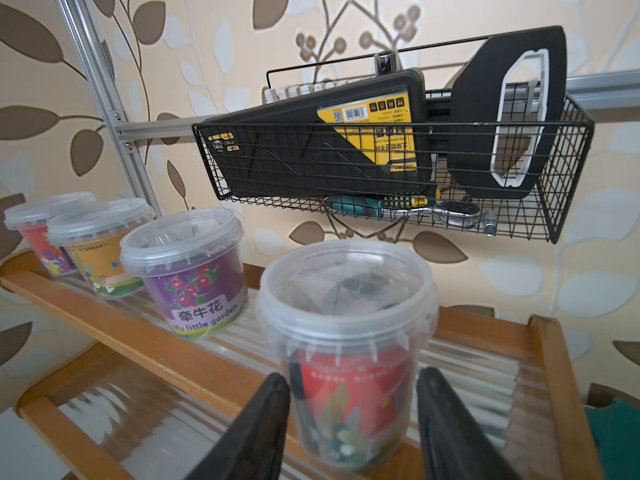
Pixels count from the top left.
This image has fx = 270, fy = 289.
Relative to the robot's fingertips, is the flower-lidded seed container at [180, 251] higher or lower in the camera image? higher
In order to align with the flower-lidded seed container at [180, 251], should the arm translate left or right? left
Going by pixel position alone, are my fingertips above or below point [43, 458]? above
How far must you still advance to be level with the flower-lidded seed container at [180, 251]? 7.0 cm
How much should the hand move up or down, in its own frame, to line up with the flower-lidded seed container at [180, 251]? up by 1.2 cm
